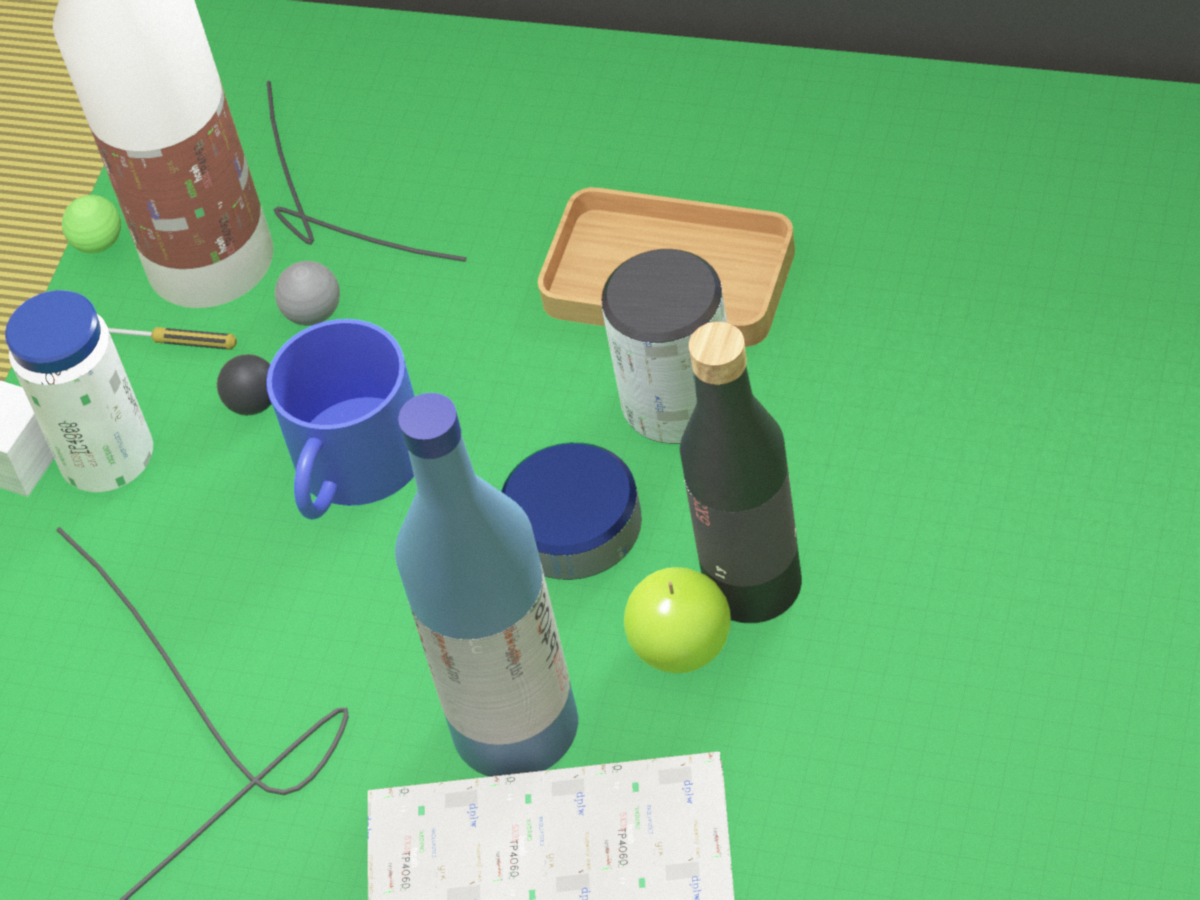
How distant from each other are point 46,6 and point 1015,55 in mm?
1358

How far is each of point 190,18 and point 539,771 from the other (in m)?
0.509

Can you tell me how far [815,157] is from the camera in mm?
1993

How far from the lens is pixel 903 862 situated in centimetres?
166.5

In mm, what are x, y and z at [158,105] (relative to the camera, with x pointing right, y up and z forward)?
(-273, 213, 1830)

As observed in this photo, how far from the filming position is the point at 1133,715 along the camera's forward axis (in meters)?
1.703

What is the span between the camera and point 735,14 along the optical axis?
2.078 meters

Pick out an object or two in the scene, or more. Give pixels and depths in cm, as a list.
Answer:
- mug [338, 392]: 190.4 cm
- tray [665, 222]: 197.1 cm

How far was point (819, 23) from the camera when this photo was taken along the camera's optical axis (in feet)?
6.772

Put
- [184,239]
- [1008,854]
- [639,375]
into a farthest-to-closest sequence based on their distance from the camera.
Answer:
[184,239] → [639,375] → [1008,854]

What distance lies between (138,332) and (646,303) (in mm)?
378

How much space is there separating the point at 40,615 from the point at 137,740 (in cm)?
12.0

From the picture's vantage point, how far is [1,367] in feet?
9.129

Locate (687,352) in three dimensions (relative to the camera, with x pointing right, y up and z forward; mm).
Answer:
(53, 59, 1788)

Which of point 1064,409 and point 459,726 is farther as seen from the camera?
point 1064,409

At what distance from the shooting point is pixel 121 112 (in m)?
1.832

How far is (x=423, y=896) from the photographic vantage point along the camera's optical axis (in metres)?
1.670

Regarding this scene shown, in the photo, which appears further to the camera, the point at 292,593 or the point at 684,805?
the point at 292,593
